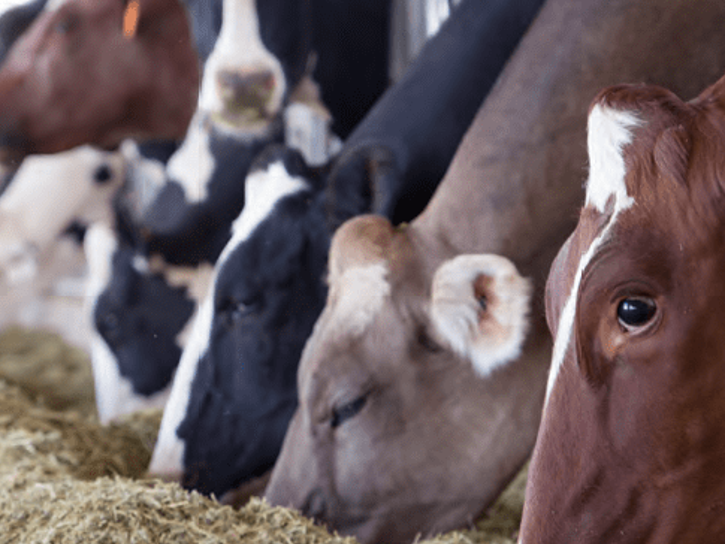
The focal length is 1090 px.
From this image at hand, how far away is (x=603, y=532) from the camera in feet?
5.47

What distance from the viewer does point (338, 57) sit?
16.2 ft

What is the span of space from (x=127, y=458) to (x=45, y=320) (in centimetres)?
427

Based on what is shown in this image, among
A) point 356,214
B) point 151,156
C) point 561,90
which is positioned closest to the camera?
point 561,90

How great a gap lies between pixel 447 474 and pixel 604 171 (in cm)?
121

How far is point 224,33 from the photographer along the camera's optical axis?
4512mm

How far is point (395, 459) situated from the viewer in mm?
2729

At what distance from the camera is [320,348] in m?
2.80

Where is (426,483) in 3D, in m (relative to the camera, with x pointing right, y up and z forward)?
(0.16, -0.53, 2.72)

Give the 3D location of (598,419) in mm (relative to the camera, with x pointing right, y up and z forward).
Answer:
(368, -229, 1671)

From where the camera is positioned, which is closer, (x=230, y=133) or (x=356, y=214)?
(x=356, y=214)

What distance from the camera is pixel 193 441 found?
3511mm

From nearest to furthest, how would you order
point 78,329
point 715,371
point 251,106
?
point 715,371
point 251,106
point 78,329

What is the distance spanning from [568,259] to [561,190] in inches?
36.0

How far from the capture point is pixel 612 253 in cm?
164

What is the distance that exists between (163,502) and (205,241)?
9.80 feet

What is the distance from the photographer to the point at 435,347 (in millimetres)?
2744

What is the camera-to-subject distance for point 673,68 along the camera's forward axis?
9.02 ft

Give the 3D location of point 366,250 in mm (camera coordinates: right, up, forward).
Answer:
(12, 55, 2803)

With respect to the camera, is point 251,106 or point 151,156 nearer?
point 251,106

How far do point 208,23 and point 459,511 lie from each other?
264 cm

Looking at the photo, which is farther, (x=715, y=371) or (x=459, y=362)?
(x=459, y=362)

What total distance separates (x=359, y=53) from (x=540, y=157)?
8.36ft
